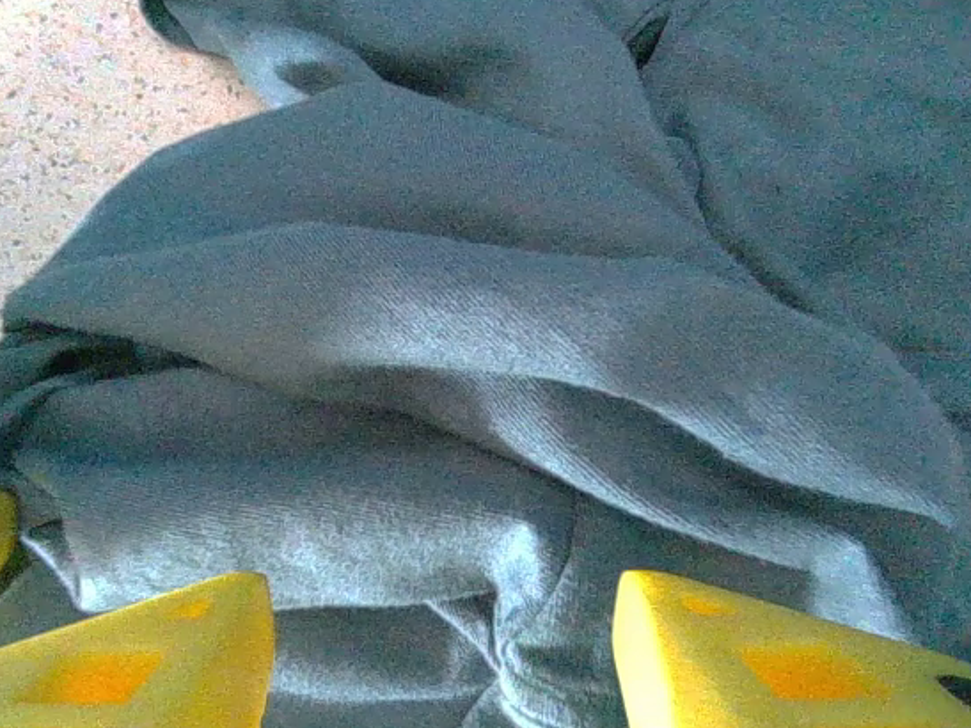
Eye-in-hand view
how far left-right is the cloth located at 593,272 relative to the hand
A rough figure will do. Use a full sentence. The side-to-side move that centers the gripper on the cloth located at 593,272 is 25 millimetres to the right.
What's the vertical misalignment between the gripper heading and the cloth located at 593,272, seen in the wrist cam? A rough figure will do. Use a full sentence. Seen from the wrist camera, the cloth located at 593,272 sits off the gripper axis vertically, at 33 millimetres up.
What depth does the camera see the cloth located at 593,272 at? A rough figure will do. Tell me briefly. The cloth located at 593,272 sits 113 millimetres from the camera.
